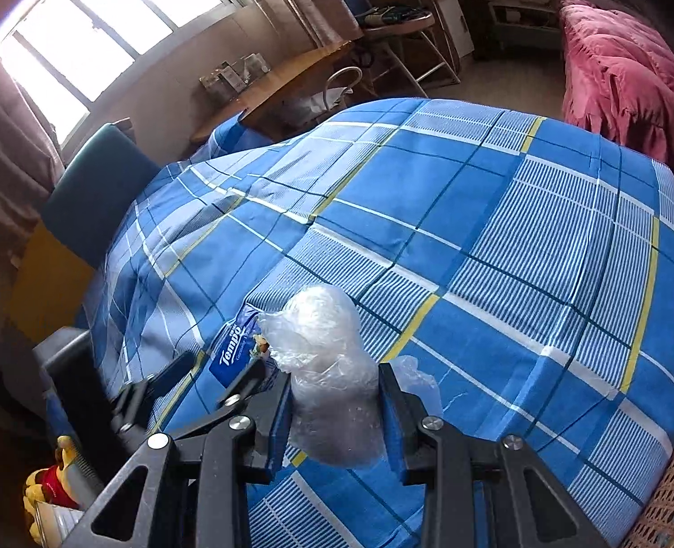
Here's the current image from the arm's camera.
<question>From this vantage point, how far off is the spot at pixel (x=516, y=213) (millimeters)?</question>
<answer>184 millimeters</answer>
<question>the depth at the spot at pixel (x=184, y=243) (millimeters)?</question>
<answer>362 millimeters</answer>
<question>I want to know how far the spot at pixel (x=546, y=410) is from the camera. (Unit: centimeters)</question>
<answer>11.0 centimeters</answer>
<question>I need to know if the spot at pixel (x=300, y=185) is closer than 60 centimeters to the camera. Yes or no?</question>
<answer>yes</answer>
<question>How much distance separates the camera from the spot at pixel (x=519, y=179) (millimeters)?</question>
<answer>197 millimeters</answer>
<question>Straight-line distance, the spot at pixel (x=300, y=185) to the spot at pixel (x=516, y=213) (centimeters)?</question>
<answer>24.6 centimeters</answer>
